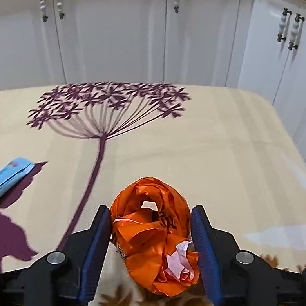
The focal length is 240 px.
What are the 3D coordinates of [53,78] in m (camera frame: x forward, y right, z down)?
(0.994, -0.451, -0.337)

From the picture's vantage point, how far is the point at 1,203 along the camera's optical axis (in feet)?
0.52

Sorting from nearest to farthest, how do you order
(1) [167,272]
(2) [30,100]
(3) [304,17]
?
1. (1) [167,272]
2. (2) [30,100]
3. (3) [304,17]

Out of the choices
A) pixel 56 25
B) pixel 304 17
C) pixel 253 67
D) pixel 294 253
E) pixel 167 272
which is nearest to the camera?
pixel 167 272

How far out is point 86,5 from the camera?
78.0 cm

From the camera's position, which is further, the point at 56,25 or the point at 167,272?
the point at 56,25

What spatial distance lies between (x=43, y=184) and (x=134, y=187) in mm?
97

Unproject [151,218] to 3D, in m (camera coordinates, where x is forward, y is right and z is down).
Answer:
(0.108, -0.001, 0.030)

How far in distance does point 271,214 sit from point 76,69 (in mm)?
1010

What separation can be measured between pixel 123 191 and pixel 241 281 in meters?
0.07

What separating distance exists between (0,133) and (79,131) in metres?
0.09

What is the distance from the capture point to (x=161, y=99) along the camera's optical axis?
0.828ft

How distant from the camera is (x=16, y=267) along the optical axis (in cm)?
12.3

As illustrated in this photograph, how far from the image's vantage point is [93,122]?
0.22 m

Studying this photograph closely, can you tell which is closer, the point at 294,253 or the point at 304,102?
the point at 294,253

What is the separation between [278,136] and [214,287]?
18.7 cm

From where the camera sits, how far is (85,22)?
0.83 metres

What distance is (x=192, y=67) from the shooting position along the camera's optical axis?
1018mm

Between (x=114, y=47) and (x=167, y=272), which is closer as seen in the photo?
(x=167, y=272)

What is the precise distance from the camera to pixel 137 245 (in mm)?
99

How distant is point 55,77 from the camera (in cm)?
99.1

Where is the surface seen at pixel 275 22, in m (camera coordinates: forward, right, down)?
(0.665, 0.420, -0.446)

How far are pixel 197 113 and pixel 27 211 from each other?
177 mm
